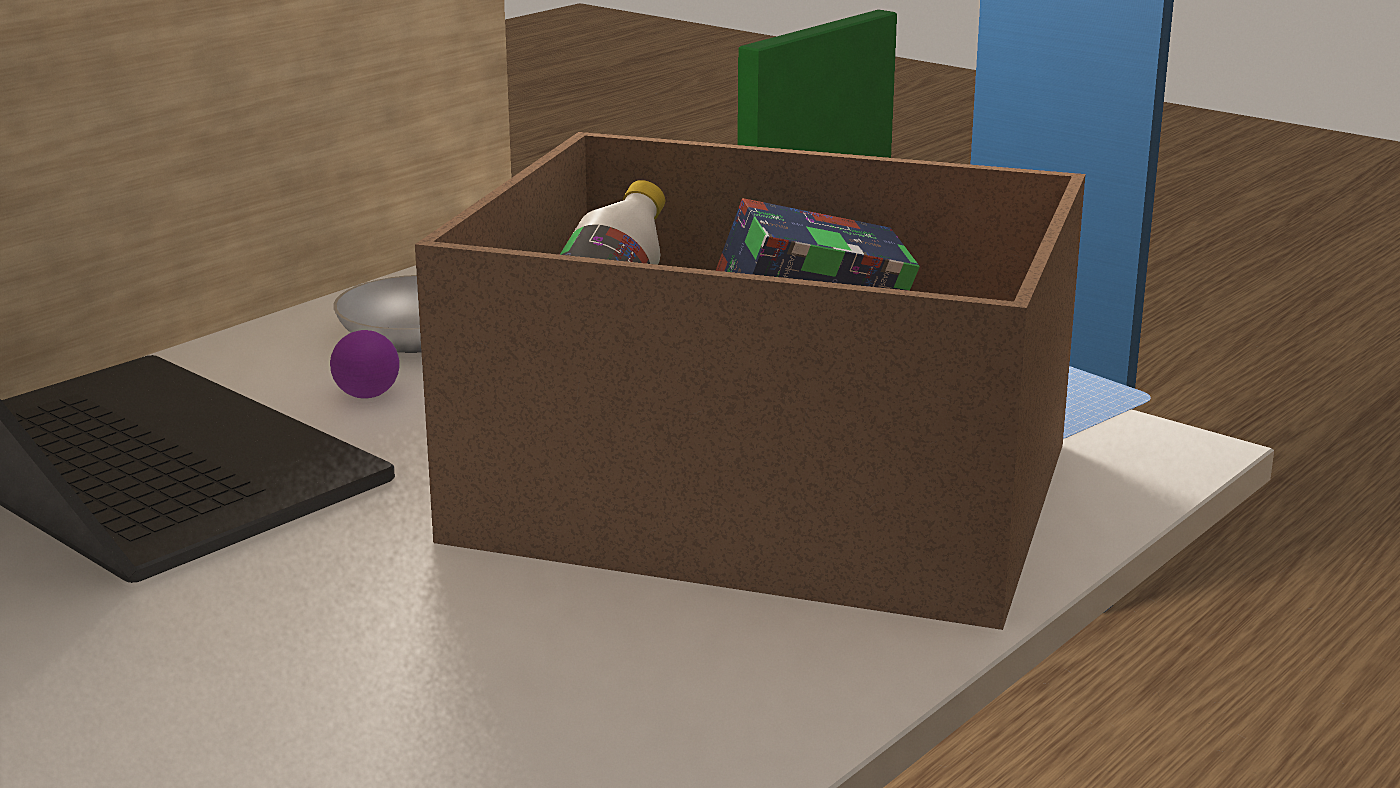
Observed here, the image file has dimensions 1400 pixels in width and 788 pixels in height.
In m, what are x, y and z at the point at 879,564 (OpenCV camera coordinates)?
(0.116, 0.110, 1.197)

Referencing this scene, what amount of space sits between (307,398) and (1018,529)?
2.082 ft

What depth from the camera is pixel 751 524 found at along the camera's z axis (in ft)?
3.984

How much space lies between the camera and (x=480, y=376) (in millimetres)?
1235

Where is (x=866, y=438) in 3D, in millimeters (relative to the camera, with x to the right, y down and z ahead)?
(105, 28, 1166)

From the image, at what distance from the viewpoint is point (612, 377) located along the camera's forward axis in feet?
3.953

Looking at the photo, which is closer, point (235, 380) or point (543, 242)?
point (543, 242)

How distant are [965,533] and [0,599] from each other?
63.5 cm

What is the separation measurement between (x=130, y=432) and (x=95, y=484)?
94mm

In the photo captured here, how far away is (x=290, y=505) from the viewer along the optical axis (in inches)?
52.22

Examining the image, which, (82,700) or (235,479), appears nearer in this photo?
(82,700)

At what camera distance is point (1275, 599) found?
3.042 metres

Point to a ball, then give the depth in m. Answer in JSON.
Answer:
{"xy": [364, 364], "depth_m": 1.504}

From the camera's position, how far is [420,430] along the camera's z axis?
147.8 cm

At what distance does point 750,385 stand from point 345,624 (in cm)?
30.4

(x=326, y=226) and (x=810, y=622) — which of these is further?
(x=326, y=226)

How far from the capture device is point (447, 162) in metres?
1.852

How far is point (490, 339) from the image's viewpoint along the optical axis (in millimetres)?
1222
